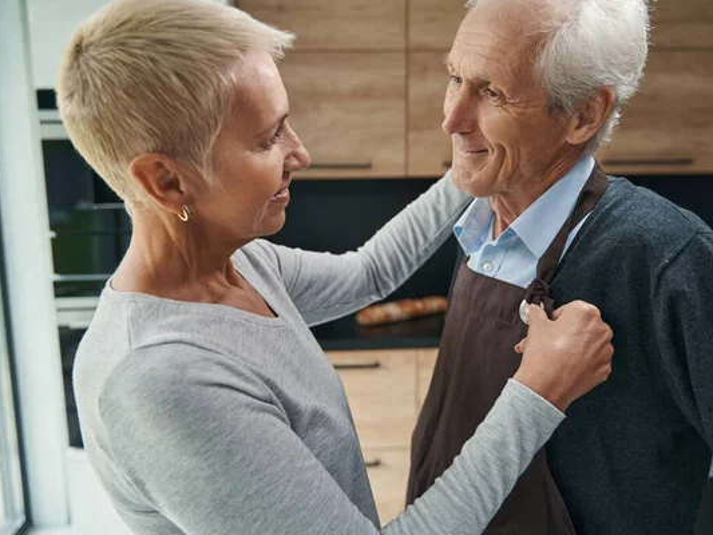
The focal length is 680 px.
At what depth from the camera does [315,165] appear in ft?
8.03

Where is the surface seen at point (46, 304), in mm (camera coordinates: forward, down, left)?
(2281, 125, 1056)

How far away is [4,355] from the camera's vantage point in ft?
7.49

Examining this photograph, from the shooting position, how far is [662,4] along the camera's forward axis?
7.72 feet

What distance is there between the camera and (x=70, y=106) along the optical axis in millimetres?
749

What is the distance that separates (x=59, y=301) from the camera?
2160 millimetres

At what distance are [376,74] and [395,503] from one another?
154cm

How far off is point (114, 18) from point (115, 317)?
340 millimetres

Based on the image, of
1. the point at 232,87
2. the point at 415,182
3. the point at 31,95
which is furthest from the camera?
the point at 415,182

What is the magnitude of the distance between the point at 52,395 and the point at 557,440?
6.26 feet

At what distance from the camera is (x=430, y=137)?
8.00 feet

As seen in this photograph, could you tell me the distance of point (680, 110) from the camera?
2444mm

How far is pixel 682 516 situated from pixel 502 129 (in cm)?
66

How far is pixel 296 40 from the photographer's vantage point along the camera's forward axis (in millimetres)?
2342

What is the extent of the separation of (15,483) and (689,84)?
2.80 metres

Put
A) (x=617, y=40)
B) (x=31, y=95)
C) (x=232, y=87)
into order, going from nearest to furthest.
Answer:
(x=232, y=87) < (x=617, y=40) < (x=31, y=95)

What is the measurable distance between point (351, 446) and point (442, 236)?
0.48 m

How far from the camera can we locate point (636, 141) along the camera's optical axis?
2.46 m

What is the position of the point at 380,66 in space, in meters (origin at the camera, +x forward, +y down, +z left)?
(2.37, -0.70, -0.08)

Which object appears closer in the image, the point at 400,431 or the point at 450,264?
the point at 400,431

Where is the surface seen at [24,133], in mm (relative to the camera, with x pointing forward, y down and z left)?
(2164, -434, 1072)

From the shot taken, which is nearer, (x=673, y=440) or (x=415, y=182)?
(x=673, y=440)

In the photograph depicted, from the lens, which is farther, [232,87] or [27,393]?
[27,393]
